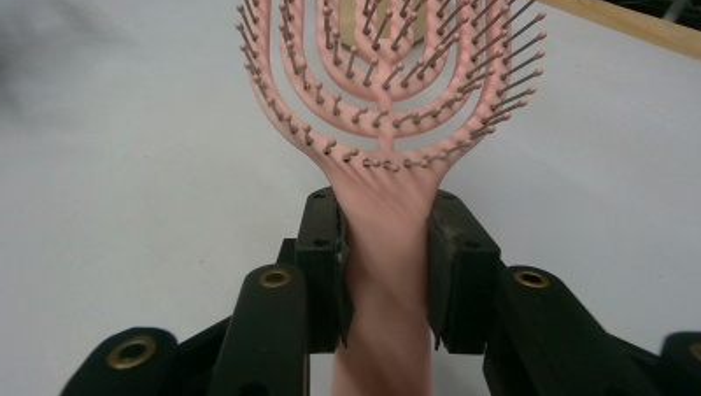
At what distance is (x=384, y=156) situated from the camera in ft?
0.260

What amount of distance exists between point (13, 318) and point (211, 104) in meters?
0.164

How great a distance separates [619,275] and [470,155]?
98 mm

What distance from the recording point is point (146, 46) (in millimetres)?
313

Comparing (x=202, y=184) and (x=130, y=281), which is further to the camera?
(x=202, y=184)

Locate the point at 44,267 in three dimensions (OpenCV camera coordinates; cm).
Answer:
(-15.3, 3.5, 18.6)

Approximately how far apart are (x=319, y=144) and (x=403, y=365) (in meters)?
0.051

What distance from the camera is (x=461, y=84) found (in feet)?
0.268

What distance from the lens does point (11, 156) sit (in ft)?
0.769

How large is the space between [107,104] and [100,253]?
0.423 feet

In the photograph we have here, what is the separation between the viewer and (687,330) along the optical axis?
0.166 m

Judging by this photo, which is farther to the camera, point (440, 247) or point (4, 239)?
point (4, 239)

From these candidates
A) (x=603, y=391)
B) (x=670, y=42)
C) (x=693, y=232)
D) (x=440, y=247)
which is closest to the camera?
(x=603, y=391)

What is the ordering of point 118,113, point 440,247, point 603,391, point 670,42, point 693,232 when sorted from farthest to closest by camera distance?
point 670,42 > point 118,113 > point 693,232 > point 440,247 > point 603,391

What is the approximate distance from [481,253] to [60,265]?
0.206 m

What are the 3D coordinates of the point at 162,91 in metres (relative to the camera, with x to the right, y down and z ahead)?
(-0.137, -0.077, 0.274)

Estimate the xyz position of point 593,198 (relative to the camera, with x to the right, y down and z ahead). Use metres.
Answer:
(0.134, 0.000, 0.212)

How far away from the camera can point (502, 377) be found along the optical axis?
0.066 m

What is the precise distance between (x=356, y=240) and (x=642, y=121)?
0.853 feet

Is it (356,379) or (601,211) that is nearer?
(356,379)

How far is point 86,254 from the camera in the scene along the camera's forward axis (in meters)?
0.190

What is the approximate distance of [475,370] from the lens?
0.156m

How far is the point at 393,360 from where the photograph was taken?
0.274 feet
